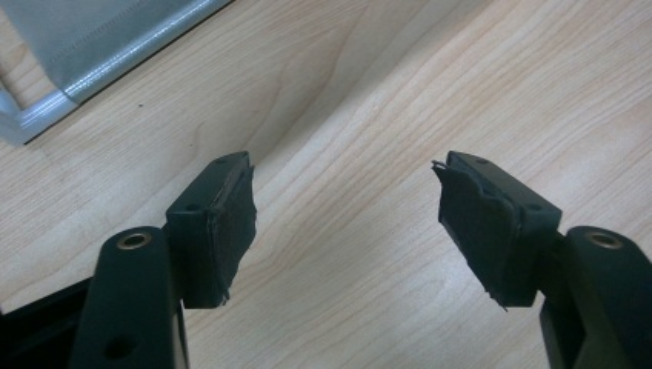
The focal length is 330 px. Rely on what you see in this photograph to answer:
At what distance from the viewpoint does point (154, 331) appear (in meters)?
0.052

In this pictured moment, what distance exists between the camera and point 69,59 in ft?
0.555

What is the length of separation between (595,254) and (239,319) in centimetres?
13.8

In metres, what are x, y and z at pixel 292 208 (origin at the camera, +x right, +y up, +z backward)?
(-0.016, -0.011, -0.162)

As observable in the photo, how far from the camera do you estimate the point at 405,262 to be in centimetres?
15.8

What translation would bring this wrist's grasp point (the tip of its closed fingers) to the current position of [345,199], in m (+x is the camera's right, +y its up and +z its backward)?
(0.000, 0.001, -0.049)

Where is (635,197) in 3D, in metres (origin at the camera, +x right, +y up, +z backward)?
(0.151, -0.006, -0.162)

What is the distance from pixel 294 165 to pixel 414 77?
0.077 meters

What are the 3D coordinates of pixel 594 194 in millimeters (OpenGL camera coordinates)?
(131, -5, -162)

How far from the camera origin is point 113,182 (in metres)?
0.165

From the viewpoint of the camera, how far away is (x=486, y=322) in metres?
0.153

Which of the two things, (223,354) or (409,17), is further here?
(409,17)

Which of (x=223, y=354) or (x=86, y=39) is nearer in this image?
(x=223, y=354)

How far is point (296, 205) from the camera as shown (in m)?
0.162

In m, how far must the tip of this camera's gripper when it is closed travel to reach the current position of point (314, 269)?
0.057

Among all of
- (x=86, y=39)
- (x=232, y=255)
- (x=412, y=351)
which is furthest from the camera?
(x=86, y=39)

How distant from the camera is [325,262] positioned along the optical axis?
0.158m

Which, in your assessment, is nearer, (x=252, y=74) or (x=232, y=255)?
(x=232, y=255)

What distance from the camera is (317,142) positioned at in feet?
0.549

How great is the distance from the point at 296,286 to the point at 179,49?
137 mm

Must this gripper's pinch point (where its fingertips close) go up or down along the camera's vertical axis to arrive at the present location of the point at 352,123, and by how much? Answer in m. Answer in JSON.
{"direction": "up", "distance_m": 0.038}

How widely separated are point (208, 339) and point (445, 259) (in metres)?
0.116

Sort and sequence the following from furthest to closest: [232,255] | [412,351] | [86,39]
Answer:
1. [86,39]
2. [412,351]
3. [232,255]

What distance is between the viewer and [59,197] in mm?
164

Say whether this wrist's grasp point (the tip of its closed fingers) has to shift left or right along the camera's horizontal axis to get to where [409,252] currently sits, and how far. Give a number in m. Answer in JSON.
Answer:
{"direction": "right", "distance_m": 0.030}

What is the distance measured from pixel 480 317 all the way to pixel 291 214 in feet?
0.329

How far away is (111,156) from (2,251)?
67 millimetres
